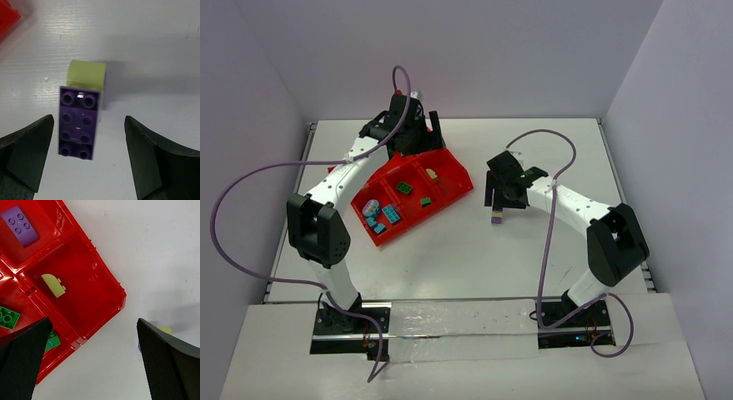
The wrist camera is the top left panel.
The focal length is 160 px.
Going straight from point column 119, row 26 to the yellow-green brick located at column 87, row 75 covers 0.085 m.
Relative to the camera, point column 107, row 102 is deeper than the yellow-green brick located at column 87, row 75 by 0.081 m.
As for point column 100, row 54 and the purple brick located at column 78, row 123, the farther away is point column 100, row 54.
The photo places point column 109, row 24 at a depth of 0.189 m.
In this image, the depth of point column 111, row 36 is roughly 0.194 m.
Seen from the camera, point column 56, row 87 lies at a depth of 0.221 m.
The straight-line distance between the purple brick located at column 78, row 123 and point column 107, row 102 is 0.095 m.
